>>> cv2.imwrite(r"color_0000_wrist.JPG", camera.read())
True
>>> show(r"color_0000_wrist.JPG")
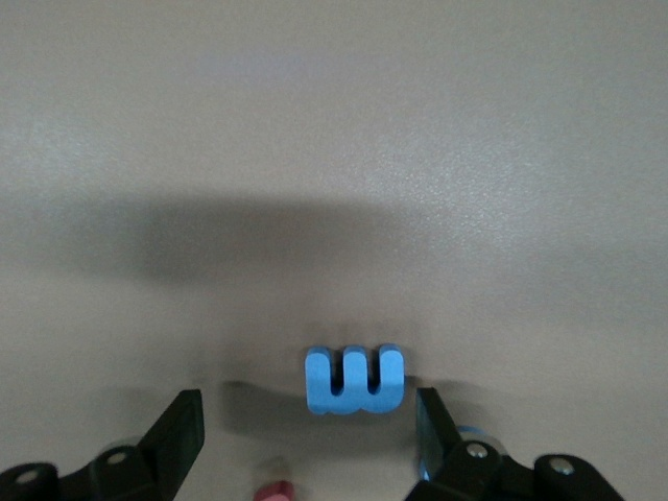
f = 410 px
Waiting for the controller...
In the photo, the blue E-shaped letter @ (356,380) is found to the right of the gripper.
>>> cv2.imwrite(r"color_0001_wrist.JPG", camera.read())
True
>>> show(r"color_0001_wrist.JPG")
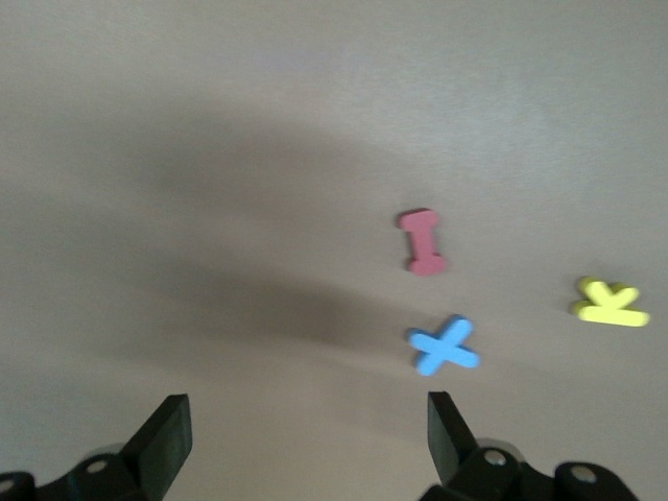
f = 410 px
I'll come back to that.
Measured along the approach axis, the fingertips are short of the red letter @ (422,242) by 3.7 cm.
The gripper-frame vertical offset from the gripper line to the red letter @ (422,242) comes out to 6.0 cm up.
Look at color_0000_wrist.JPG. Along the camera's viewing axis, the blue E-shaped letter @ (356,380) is 14.8 cm out.
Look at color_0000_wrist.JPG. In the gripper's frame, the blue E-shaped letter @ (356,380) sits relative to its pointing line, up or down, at 1.4 cm up.
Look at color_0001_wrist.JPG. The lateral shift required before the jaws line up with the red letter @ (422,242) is 5.2 cm to the right.
